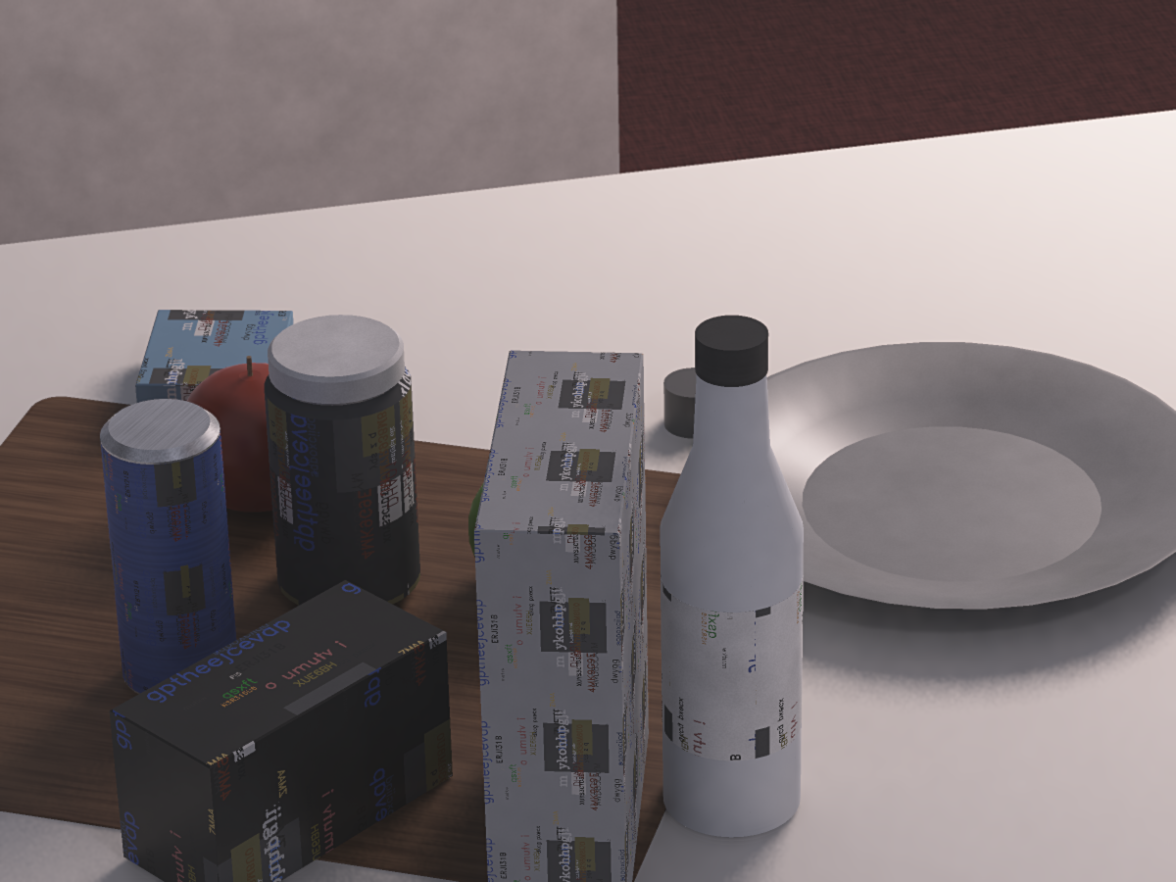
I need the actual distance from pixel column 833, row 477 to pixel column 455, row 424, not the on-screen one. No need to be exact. approximately 0.2 m
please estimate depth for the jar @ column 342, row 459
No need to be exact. approximately 1.8 m
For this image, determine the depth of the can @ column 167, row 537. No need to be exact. approximately 1.7 m
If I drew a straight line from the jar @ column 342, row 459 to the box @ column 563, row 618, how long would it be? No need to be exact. approximately 0.3 m
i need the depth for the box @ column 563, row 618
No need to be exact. approximately 1.5 m
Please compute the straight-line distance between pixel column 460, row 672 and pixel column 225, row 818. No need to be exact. approximately 0.2 m
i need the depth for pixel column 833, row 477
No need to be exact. approximately 1.9 m
